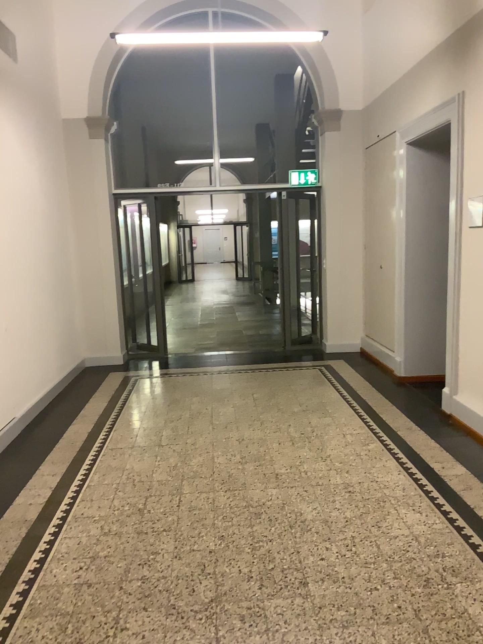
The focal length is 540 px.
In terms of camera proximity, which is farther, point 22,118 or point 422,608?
point 22,118

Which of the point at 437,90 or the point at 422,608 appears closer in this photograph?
the point at 422,608

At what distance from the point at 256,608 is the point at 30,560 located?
3.76 feet

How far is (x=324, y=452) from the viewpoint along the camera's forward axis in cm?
374

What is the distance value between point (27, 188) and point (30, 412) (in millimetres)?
1968

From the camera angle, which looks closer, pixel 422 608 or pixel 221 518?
pixel 422 608

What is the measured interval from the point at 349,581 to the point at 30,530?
1650mm

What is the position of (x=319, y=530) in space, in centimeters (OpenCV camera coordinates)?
(41, 111, 274)

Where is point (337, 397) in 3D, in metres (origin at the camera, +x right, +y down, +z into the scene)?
(0.89, 0.76, 4.95)

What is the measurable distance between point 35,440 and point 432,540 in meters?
2.95

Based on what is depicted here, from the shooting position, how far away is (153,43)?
3.83m

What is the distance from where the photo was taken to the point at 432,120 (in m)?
4.34

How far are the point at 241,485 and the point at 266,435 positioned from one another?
850 mm

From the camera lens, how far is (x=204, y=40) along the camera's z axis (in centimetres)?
381

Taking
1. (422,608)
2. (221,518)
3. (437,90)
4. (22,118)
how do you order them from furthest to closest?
1. (22,118)
2. (437,90)
3. (221,518)
4. (422,608)

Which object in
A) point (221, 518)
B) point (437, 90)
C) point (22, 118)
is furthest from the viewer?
point (22, 118)

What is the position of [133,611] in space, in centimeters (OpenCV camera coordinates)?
(-44, 122, 220)

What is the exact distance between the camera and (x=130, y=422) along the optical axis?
444cm

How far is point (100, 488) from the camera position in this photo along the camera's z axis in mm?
3307

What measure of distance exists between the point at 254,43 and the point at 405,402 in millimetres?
3154

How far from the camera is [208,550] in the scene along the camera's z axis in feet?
8.55

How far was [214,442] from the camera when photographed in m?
3.99

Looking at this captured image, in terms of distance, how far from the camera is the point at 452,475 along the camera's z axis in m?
3.30
